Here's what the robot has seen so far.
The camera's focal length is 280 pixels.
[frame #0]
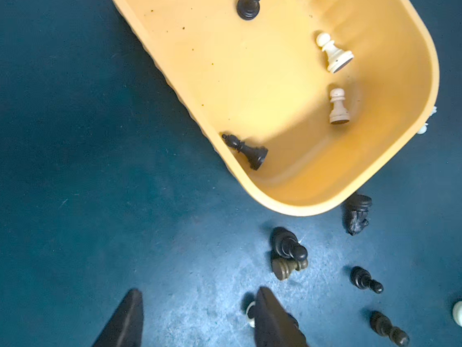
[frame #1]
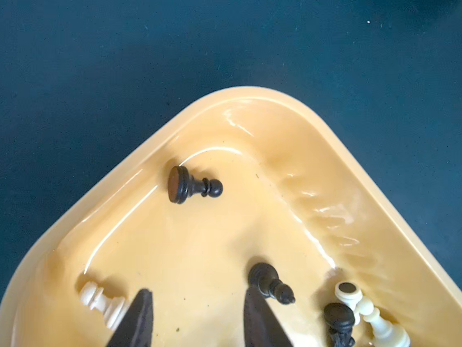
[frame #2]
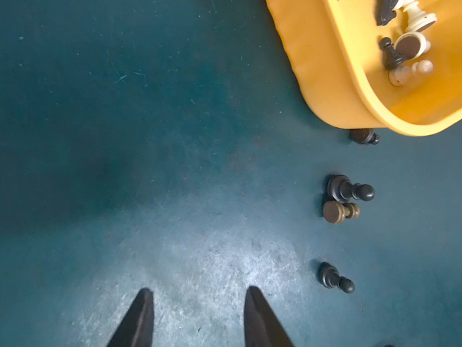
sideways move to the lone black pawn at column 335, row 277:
right 0.101 metres
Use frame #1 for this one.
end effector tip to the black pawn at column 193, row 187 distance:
0.075 metres
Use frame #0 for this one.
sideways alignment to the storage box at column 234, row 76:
right 0.030 metres
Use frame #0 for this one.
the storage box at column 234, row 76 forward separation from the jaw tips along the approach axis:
0.168 metres
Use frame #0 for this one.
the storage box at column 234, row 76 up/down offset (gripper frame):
up 0.038 metres
